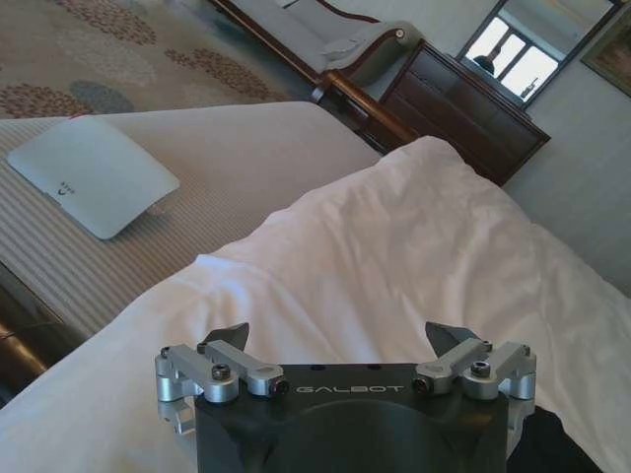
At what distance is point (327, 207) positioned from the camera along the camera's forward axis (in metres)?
0.54

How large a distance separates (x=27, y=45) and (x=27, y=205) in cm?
147.3

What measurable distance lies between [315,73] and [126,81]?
4.715 ft

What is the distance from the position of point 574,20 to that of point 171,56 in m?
2.69

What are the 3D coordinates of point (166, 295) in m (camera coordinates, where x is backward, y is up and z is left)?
(-0.327, -0.046, 0.127)

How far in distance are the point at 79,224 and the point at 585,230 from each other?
3553 millimetres

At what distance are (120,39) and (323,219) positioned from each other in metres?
2.10

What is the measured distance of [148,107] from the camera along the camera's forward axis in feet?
5.65

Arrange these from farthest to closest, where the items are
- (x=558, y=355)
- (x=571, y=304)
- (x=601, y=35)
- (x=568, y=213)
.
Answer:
(x=568, y=213) → (x=601, y=35) → (x=571, y=304) → (x=558, y=355)

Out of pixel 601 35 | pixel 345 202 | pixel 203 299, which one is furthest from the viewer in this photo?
pixel 601 35

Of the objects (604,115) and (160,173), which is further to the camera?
(604,115)

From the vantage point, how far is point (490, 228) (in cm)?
100.5

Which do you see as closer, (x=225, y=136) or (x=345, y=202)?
(x=345, y=202)

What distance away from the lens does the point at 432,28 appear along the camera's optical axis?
3.02 meters

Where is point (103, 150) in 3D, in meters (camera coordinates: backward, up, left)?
(-0.583, 0.137, 0.321)

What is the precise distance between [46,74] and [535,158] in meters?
3.18

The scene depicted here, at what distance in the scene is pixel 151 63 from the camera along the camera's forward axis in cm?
202.6

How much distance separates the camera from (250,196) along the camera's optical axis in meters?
0.83

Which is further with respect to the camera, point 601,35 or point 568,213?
point 568,213

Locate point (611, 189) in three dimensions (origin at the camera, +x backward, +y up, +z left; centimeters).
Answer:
(-292.2, 39.1, -224.1)

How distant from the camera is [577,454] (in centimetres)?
46.7

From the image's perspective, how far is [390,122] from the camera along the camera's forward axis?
1593 millimetres

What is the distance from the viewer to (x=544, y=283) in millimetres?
912
